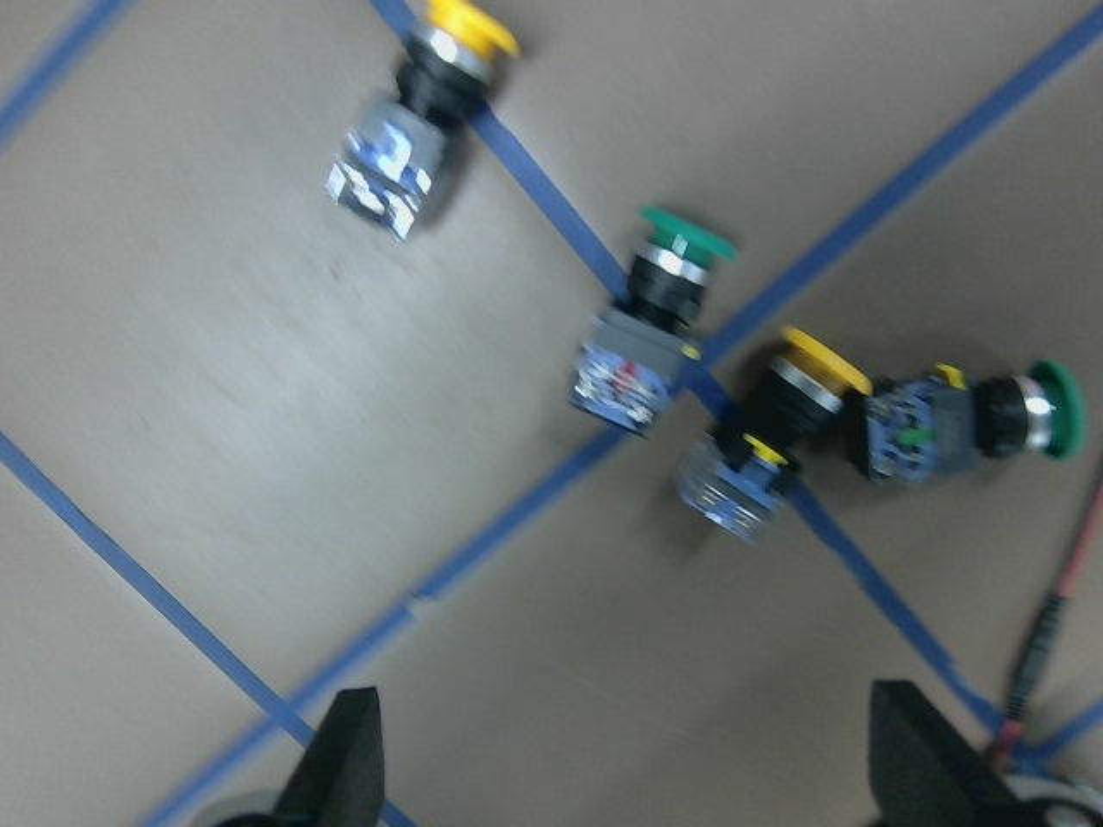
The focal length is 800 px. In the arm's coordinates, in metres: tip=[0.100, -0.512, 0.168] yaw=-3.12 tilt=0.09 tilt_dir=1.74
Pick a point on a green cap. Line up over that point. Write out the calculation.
Green cap: pixel (1052, 374)
Where the gripper would land: (582, 470)
Gap right in the image ≈ 0.175 m
Gap up in the image ≈ 0.039 m
Image right, in the arm's axes = (cos(yaw), sin(yaw)) = (cos(-3.12), sin(-3.12)) = (-1.000, -0.022)
Image up, in the arm's axes = (-sin(yaw), cos(yaw)) = (0.022, -1.000)
Move = gap right * image right + gap up * image up = 0.175 * (-1.000, -0.022) + 0.039 * (0.022, -1.000) = (-0.174, -0.043) m
Goal = tip + move = (0.100, -0.512) + (-0.174, -0.043) = (-0.074, -0.555) m
Distance to move = sqrt((-0.174)^2 + (-0.043)^2) = 0.179 m
Lined up to begin with (within 0.02 m)? 0.179 >= 0.02, so no
